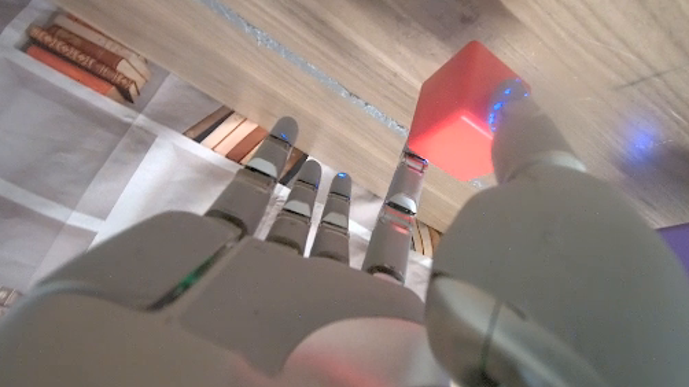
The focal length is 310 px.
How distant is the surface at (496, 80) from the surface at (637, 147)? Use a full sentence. The distance from the surface at (637, 147) to the surface at (496, 80) is 5.9 in.
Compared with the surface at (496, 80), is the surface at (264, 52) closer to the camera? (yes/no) No
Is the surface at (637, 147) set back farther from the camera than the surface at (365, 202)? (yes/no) No
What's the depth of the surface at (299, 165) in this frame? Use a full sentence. The distance from the camera to the surface at (299, 165) is 21.6 in.
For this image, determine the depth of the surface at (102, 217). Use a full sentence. The range from the camera to the surface at (102, 217) is 18.4 in.
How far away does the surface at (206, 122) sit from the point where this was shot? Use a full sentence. Along the camera's viewing axis, the surface at (206, 122) is 20.1 in out.
